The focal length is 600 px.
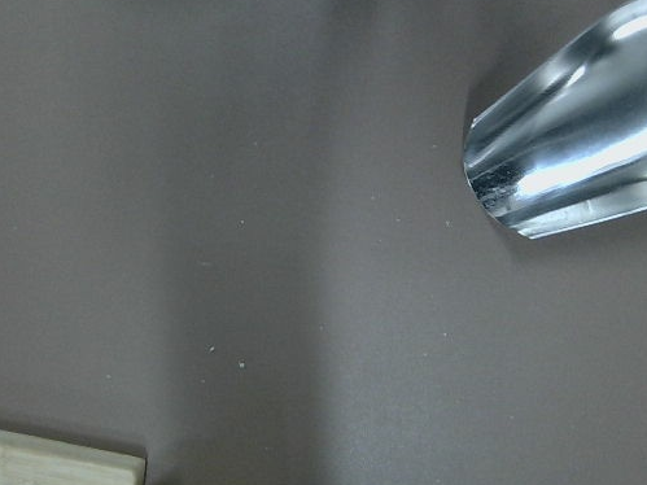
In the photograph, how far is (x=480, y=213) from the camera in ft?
1.080

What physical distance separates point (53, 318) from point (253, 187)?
0.143 metres

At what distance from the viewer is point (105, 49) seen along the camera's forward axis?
1.120ft

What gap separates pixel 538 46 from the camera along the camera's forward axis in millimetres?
317

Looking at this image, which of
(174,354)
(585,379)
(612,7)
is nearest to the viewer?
(612,7)

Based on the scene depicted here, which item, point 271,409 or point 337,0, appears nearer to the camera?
point 337,0

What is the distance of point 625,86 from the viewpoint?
0.290 meters

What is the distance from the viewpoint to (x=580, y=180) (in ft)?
0.989

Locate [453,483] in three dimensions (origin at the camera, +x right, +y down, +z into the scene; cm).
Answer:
(7.6, 14.0, 34.7)

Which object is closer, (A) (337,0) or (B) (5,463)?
(A) (337,0)

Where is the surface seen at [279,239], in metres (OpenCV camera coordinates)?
(-0.025, -0.002, 0.343)

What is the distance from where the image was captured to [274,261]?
1.130ft

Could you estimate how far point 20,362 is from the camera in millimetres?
367

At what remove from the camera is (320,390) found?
35.0cm

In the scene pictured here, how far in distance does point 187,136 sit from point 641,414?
0.301 meters

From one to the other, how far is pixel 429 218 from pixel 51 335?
0.233 metres

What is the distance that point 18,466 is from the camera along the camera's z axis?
357 mm

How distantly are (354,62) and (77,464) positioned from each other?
0.913ft

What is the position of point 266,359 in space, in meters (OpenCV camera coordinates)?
(-0.033, 0.068, 0.351)

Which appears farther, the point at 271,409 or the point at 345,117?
the point at 271,409

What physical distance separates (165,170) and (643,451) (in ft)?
1.037

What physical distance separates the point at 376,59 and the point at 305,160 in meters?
0.068

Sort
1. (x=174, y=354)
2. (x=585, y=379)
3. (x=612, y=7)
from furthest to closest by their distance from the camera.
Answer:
(x=174, y=354), (x=585, y=379), (x=612, y=7)
